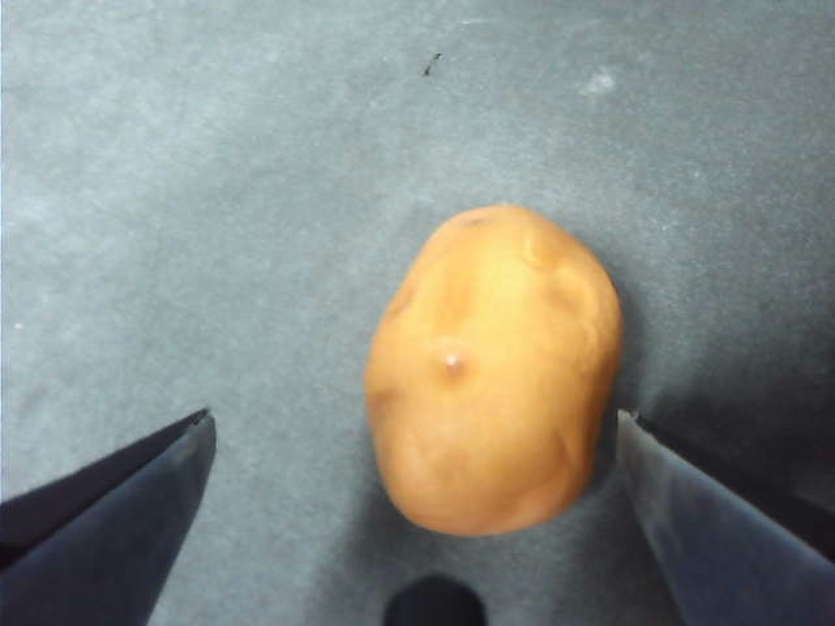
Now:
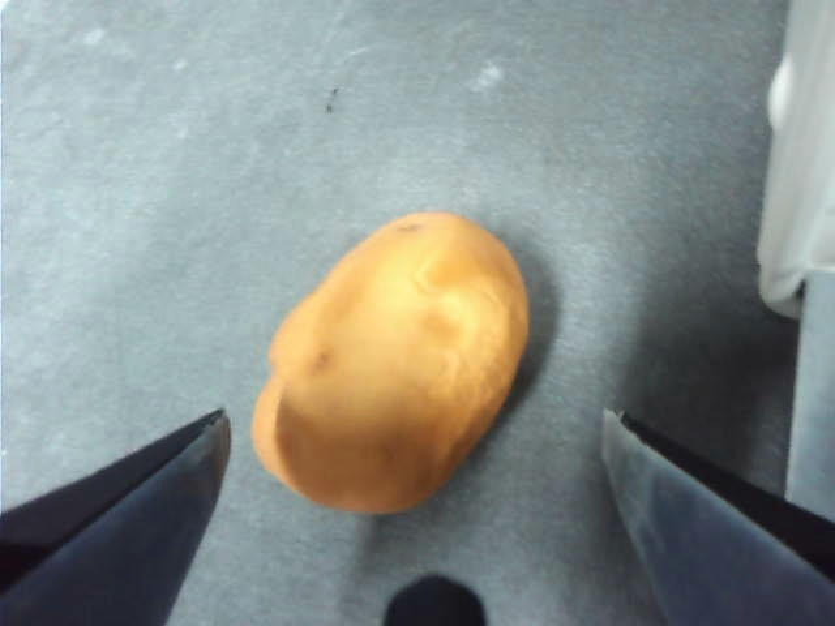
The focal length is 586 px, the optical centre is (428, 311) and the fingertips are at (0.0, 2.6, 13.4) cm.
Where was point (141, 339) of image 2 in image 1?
[181, 252]
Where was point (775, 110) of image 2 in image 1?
out of view
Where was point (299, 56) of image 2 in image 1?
[409, 10]
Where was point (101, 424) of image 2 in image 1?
[121, 325]
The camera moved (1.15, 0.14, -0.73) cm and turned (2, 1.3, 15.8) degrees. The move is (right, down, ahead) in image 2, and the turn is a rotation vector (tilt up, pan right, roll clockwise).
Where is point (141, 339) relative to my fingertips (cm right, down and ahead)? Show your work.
Match in image 1: (181, 252)
Lens distortion: small
With the camera's turn undone = (181, 252) rotated by (-2, -1.3, -15.8) degrees = (162, 344)
Parallax in x = 162 - 141 = 21 px
Pixels from centre = 162 - 428 = -266 px
Depth = (focal length * move right - pixels from centre * move ahead) / parallax = (586 * 1.15 - (-266) * (-0.73)) / 21 = (673.9 - 194.18) / 21 = 479.72 / 21 = 22.8 cm
Right of the camera = (x - centre x) * depth / focal length = (141 - 428) * 22.8 / 586 = -11.2 cm
Down from the camera = (y - centre y) * depth / focal length = (339 - 311) * 22.8 / 586 = 1.1 cm
From the fingertips = (right, down, depth) - fingertips = (-11.2, 1.1, 22.8) - (0.0, 2.6, 13.4) = (-11.2, -1.5, 9.4) cm
If I closed now, would that point be between the fingertips? no
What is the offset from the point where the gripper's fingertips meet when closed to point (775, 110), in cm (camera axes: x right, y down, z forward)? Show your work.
Match in image 1: out of view, so can't triangulate
Depth ~ 18.1 cm
Right of the camera = (x - centre x) * depth / focal length = (775 - 428) * 18.1 / 586 = 10.7 cm
Down from the camera = (y - centre y) * depth / focal length = (110 - 311) * 18.1 / 586 = -6.2 cm
From the fingertips = (right, down, depth) - fingertips = (10.7, -6.2, 18.1) - (0.0, 2.6, 13.4) = (10.7, -8.8, 4.7) cm
If I closed now, would that point be between the fingertips? no
